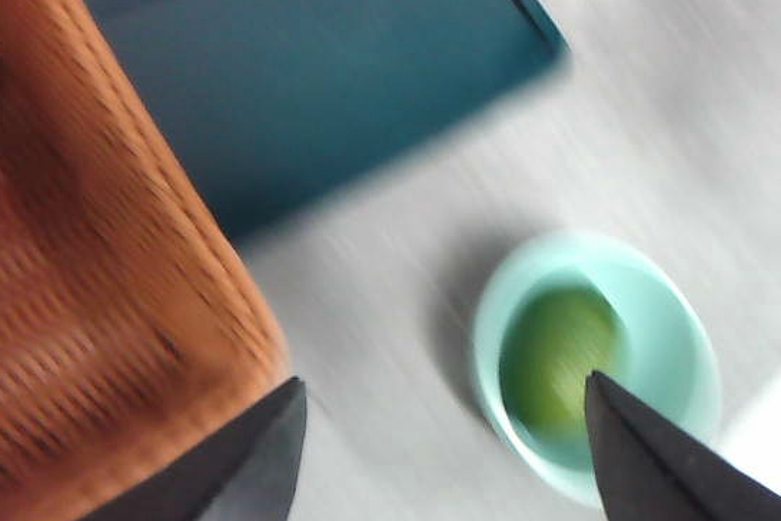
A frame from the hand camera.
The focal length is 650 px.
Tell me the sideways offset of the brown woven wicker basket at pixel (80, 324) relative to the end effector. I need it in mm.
158mm left
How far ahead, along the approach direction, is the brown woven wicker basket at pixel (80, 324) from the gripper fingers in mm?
~144mm
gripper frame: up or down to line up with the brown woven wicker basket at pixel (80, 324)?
down
